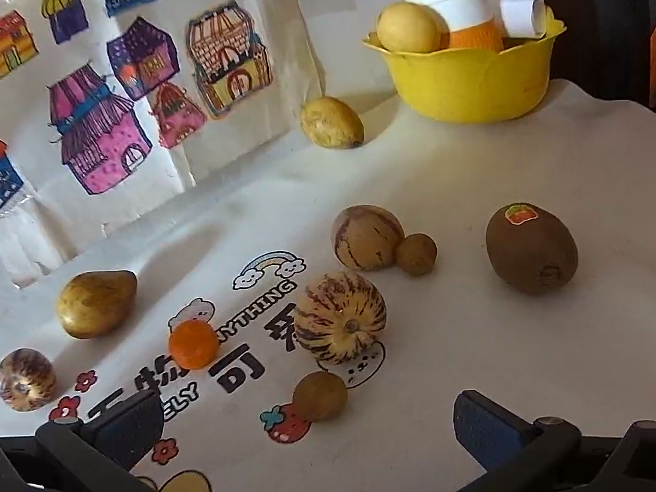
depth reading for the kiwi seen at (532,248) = 23.8 cm
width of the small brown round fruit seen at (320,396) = 3.0 cm
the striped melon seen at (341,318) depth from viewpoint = 24.2 cm
